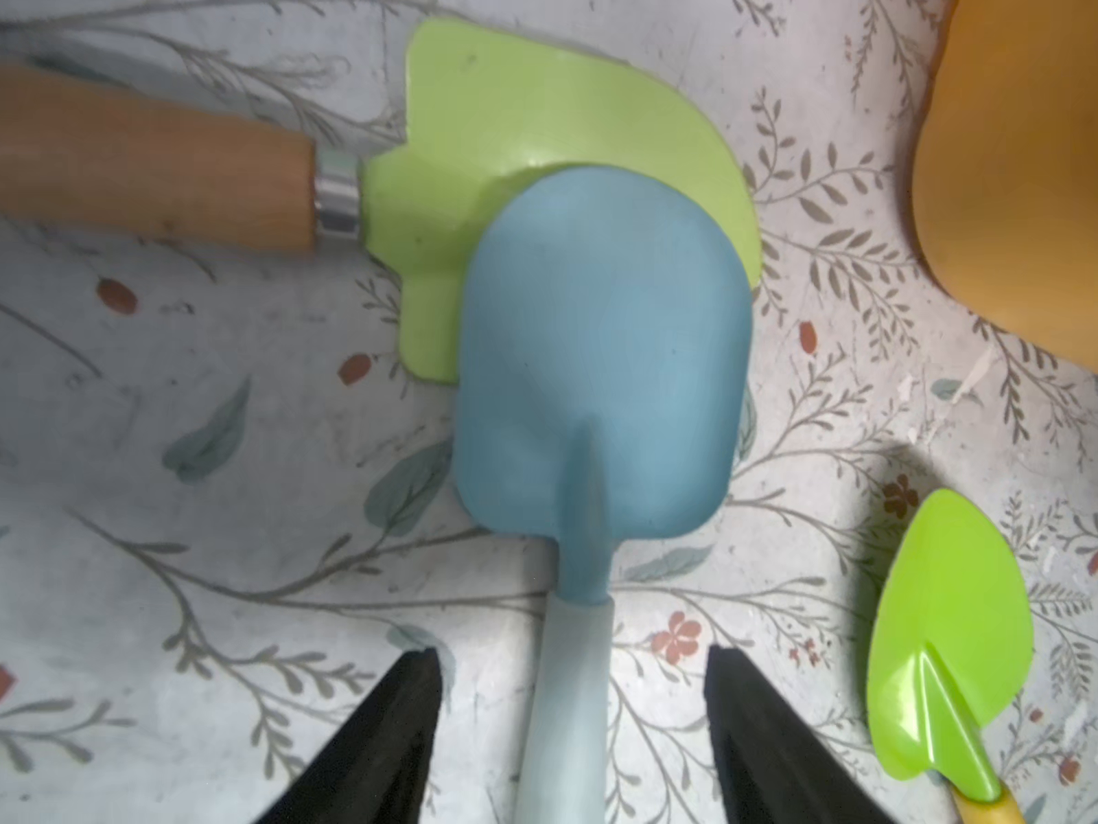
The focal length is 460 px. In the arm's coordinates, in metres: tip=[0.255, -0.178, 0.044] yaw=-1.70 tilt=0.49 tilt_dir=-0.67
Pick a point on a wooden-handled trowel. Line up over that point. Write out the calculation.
Wooden-handled trowel: at (551, 108)
Spot straight below the gripper: (537, 611)
Error right in the picture ≈ 0.002 m
Error up in the picture ≈ 0.115 m
Picture right, in the arm's axes = (cos(yaw), sin(yaw)) = (cos(-1.70), sin(-1.70)) = (-0.129, -0.992)
Picture up, in the arm's axes = (-sin(yaw), cos(yaw)) = (0.992, -0.129)
Move = error right * picture right + error up * picture up = 0.002 * (-0.129, -0.992) + 0.115 * (0.992, -0.129) = (0.114, -0.017) m
Target = tip + move = (0.255, -0.178) + (0.114, -0.017) = (0.369, -0.195) m
Distance to move = sqrt(0.114^2 + (-0.017)^2) = 0.115 m
Lined up already (within 0.02 m)? 0.115 >= 0.02, so no
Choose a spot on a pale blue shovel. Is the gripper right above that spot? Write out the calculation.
Pale blue shovel: at (599, 358)
Spot straight below the gripper: (537, 611)
Error right in the picture ≈ 0.013 m
Error up in the picture ≈ 0.061 m
Picture right, in the arm's axes = (cos(yaw), sin(yaw)) = (cos(-1.70), sin(-1.70)) = (-0.129, -0.992)
Picture up, in the arm's axes = (-sin(yaw), cos(yaw)) = (0.992, -0.129)
Move = error right * picture right + error up * picture up = 0.013 * (-0.129, -0.992) + 0.061 * (0.992, -0.129) = (0.059, -0.021) m
Target = tip + move = (0.255, -0.178) + (0.059, -0.021) = (0.314, -0.199) m
Distance to move = sqrt(0.059^2 + (-0.021)^2) = 0.063 m
Lined up (within 0.02 m)? 0.063 >= 0.02, so no
